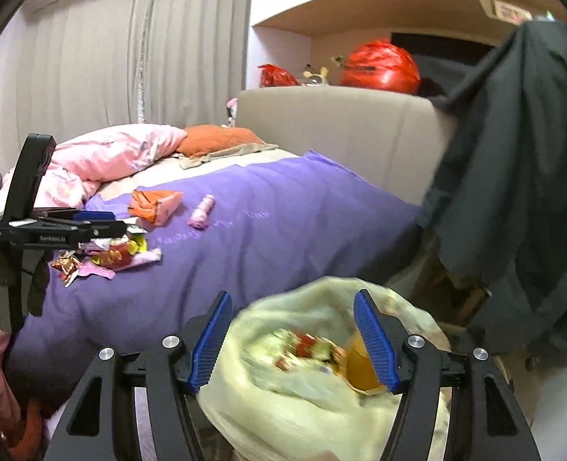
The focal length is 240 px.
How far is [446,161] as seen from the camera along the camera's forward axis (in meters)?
0.463

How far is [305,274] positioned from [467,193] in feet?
1.273

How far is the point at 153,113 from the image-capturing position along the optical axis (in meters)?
1.761

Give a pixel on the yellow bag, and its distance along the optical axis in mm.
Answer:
[311, 395], 174 mm

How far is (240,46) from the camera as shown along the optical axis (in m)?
1.845

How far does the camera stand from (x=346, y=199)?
61.4 cm

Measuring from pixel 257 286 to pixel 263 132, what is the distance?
1.150 meters

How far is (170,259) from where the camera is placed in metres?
0.389

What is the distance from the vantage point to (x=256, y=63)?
1430 mm

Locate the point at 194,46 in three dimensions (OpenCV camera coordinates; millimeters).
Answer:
(-866, -1759, 1629)

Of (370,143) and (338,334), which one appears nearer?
(338,334)

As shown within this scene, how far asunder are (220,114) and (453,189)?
226.8 centimetres

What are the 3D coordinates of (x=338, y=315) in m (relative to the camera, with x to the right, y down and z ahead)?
(0.069, 0.107, 0.279)

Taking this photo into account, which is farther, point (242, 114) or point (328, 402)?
point (242, 114)

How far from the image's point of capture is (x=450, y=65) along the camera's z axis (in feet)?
2.356

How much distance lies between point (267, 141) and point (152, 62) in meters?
1.530

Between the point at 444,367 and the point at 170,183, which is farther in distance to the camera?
the point at 170,183

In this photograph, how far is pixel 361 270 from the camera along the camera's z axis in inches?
16.47
